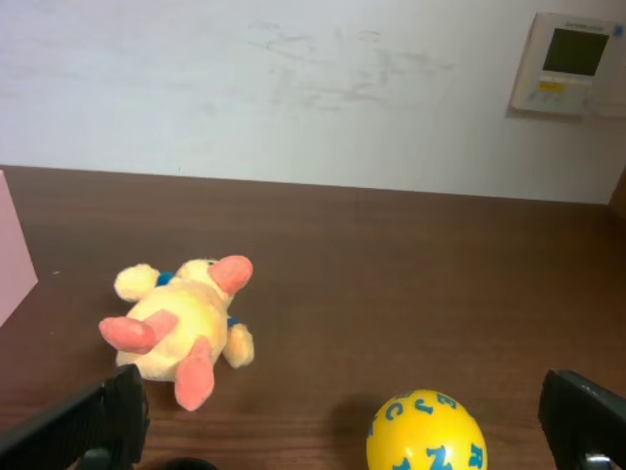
distance left right from fingers to the yellow duck plush at pixel (176, 330)? Answer in cm.
11 cm to the left
How far is it, along the gripper's heading, from the fingertips to the yellow duck plush at pixel (176, 330)? Answer in cm.
14 cm
